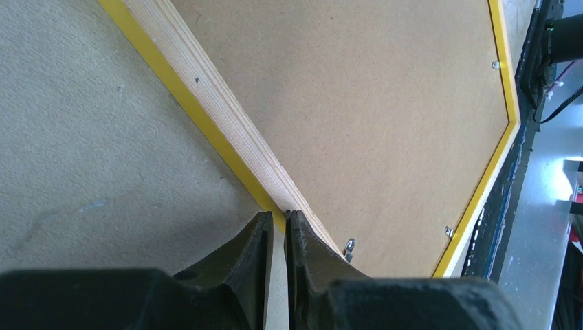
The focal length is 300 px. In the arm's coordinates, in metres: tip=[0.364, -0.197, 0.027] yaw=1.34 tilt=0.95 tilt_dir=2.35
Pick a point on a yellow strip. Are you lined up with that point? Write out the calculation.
Yellow strip: at (197, 113)
Spot straight below the gripper: (263, 212)
Gap right in the image: about -0.039 m
Gap up in the image: about 0.049 m
Image right, in the arm's axes = (cos(yaw), sin(yaw)) = (cos(1.34), sin(1.34)) = (0.229, 0.973)
Image up, in the arm's axes = (-sin(yaw), cos(yaw)) = (-0.973, 0.229)
Move = gap right * image right + gap up * image up = -0.039 * (0.229, 0.973) + 0.049 * (-0.973, 0.229) = (-0.057, -0.027) m
Goal = tip + move = (0.364, -0.197) + (-0.057, -0.027) = (0.307, -0.224) m
Distance to move = sqrt((-0.057)^2 + (-0.027)^2) = 0.063 m
Lined up (within 0.02 m)? 0.063 >= 0.02, so no
